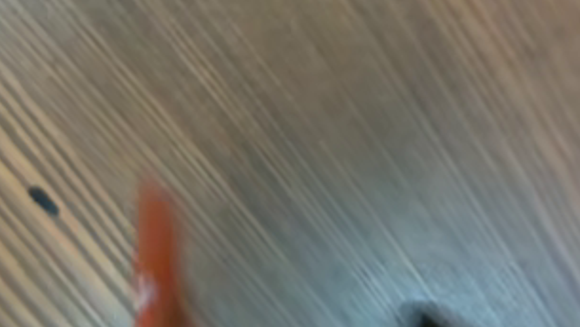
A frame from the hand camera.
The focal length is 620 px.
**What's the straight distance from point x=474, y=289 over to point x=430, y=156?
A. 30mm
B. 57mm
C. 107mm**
B

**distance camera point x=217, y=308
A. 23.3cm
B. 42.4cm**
A

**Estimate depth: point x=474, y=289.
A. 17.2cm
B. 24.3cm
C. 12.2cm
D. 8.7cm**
B

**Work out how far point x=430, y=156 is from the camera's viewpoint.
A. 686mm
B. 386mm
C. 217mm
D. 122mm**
C

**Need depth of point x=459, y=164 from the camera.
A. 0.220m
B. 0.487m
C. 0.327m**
A

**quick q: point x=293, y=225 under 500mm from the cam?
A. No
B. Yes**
B

